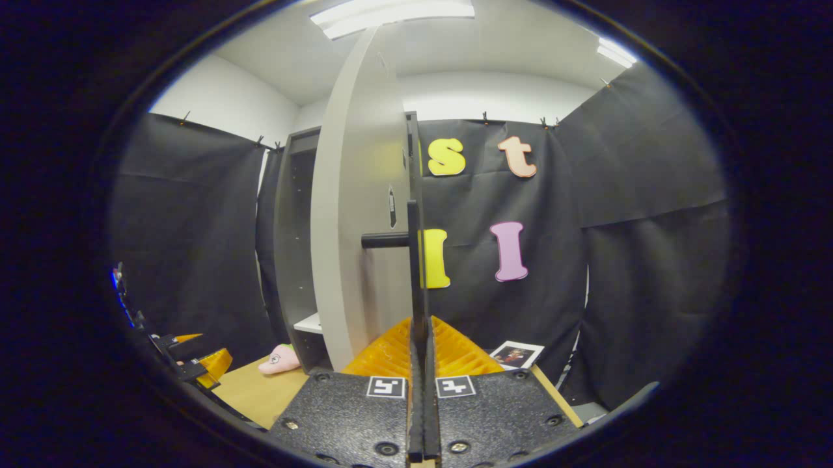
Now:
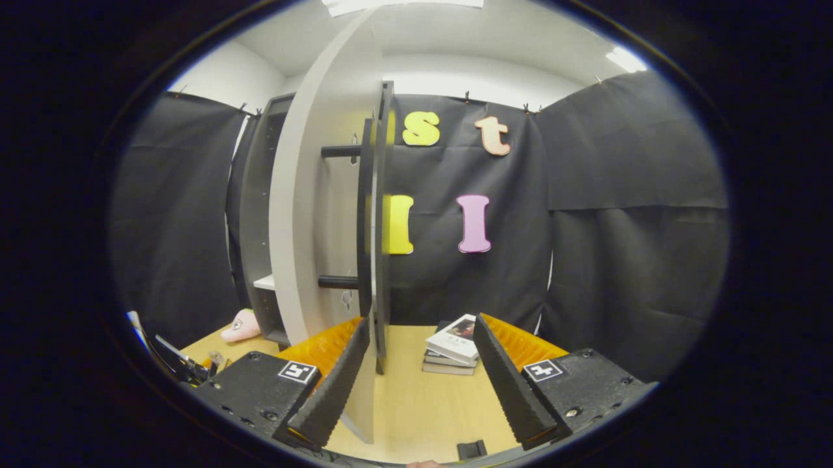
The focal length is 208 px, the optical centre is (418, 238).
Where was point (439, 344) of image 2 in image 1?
hidden
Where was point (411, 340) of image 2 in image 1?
hidden
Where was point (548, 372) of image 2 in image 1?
on the gripper
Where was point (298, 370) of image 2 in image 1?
on the gripper
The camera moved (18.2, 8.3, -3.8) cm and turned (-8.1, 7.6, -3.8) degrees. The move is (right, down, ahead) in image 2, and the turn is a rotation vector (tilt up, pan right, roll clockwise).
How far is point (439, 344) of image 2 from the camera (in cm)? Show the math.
In image 1: hidden, so can't triangulate
Depth by eye ≈ 57.9 cm
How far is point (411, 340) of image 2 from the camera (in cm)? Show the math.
In image 1: hidden, so can't triangulate
Depth by eye ≈ 76.8 cm
